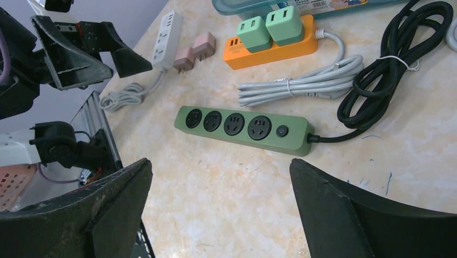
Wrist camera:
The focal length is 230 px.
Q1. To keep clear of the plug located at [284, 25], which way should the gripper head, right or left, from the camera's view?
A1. left

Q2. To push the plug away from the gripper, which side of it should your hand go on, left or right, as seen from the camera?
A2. left

